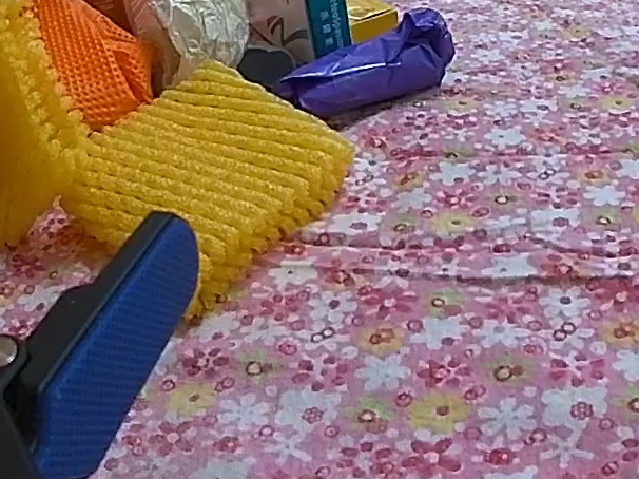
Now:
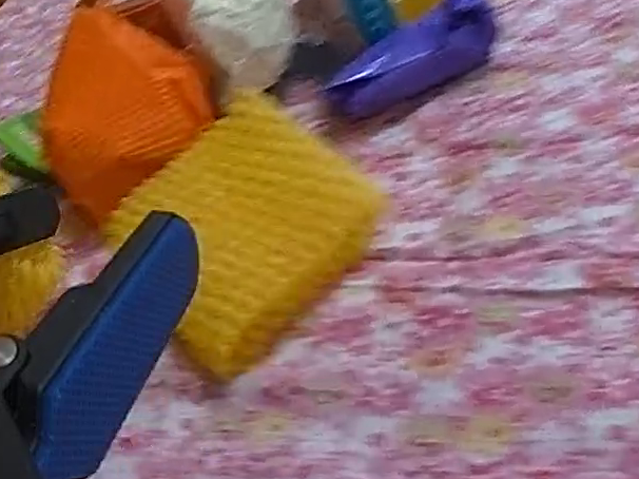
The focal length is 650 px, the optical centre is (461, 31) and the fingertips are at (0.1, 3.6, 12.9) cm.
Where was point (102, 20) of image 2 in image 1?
out of view
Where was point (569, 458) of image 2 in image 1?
[530, 436]
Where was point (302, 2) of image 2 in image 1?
[255, 21]
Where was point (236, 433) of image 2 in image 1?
[149, 401]
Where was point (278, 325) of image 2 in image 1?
[209, 295]
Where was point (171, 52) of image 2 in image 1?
[123, 32]
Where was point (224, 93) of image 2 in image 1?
[170, 77]
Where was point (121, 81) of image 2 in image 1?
[69, 48]
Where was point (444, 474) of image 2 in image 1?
[389, 451]
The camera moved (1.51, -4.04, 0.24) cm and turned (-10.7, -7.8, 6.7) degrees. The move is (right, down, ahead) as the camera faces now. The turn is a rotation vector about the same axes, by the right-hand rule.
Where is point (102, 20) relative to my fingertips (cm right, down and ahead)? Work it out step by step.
Match in image 1: out of view, so can't triangulate
Estimated depth ≈ 25.3 cm
Right of the camera ≈ -15.7 cm
Down from the camera ≈ -0.5 cm
Offset = (right, down, depth) − fingertips = (-15.7, -0.5, 25.3) − (0.1, 3.6, 12.9) = (-15.8, -4.1, 12.4) cm
Between the fingers? no
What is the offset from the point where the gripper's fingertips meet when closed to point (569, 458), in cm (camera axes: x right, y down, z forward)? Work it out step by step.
Match in image 1: (530, 436)
Lens distortion: too large to triangulate
Estimated depth ≈ 12.8 cm
Right of the camera ≈ 2.6 cm
Down from the camera ≈ 10.1 cm
Offset = (right, down, depth) − fingertips = (2.6, 10.1, 12.8) − (0.1, 3.6, 12.9) = (2.5, 6.5, -0.1) cm
Between the fingers? no
